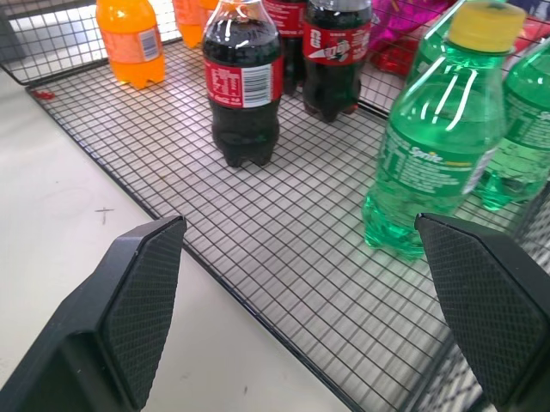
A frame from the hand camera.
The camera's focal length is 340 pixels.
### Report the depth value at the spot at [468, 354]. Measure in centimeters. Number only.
7.7

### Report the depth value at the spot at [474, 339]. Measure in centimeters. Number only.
7.4

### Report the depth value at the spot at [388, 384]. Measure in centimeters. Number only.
19.0

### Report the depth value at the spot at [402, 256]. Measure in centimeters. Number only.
24.9

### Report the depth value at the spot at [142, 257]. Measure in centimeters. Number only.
7.1

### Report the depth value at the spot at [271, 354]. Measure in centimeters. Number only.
19.9

